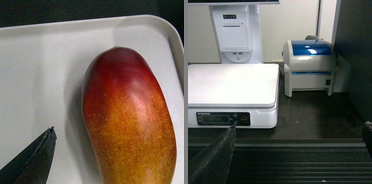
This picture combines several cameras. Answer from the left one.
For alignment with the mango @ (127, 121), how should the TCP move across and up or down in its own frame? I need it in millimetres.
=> right 2, then up 0
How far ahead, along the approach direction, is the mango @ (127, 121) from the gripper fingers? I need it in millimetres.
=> 7
